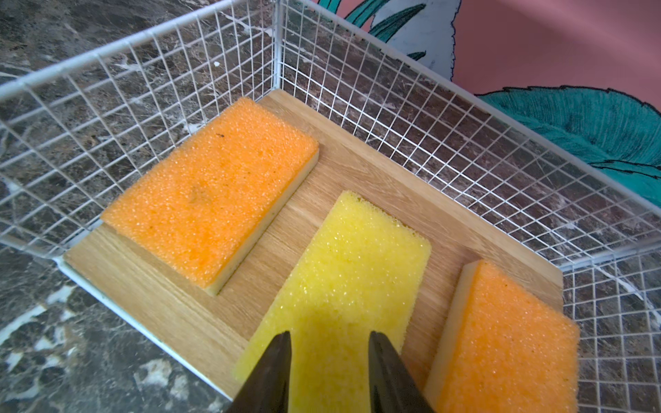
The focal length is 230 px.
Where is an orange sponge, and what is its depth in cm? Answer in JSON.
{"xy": [198, 210], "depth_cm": 13.1}
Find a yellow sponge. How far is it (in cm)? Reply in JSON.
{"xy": [347, 293], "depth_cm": 12.6}
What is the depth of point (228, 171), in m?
0.146
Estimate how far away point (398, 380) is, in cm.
6.7
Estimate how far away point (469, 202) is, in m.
0.200
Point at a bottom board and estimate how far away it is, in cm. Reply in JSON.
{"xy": [205, 326], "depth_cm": 12.4}
